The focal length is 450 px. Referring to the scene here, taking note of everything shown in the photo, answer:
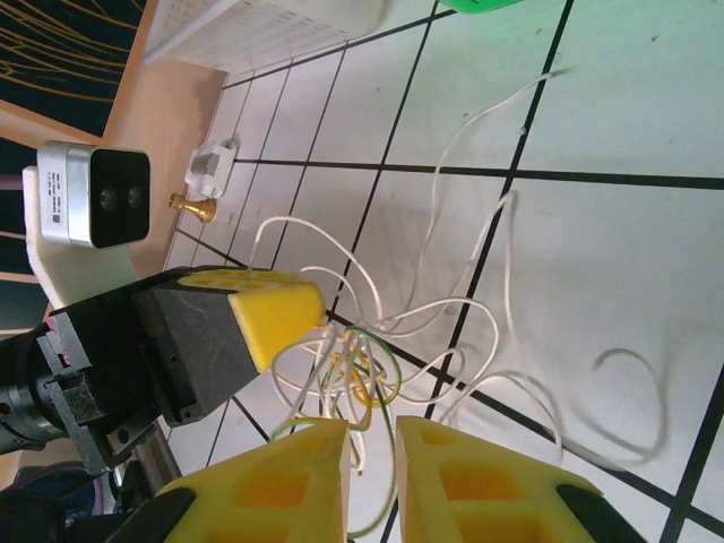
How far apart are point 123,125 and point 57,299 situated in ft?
1.730

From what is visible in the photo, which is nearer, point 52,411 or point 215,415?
point 52,411

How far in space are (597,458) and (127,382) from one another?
180mm

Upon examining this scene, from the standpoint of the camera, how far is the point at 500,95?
0.736 ft

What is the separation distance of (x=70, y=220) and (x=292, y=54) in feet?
0.988

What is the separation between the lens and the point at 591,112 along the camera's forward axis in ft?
0.604

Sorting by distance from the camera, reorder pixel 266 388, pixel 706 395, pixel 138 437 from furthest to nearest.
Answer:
1. pixel 266 388
2. pixel 138 437
3. pixel 706 395

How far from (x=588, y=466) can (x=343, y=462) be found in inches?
4.66

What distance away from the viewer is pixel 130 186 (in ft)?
0.656

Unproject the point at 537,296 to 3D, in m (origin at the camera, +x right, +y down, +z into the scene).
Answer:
(0.072, 0.009, 0.183)

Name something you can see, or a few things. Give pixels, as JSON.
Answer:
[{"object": "cables", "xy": [360, 368]}]

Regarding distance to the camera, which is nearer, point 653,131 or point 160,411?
point 653,131

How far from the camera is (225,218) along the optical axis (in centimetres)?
47.6

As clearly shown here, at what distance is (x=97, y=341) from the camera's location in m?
0.169

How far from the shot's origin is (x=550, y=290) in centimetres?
18.0

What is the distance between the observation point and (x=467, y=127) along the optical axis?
236 millimetres

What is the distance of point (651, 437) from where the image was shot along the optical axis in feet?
0.465

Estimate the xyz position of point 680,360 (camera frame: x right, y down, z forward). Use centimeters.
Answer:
(10.1, 2.7, 14.1)
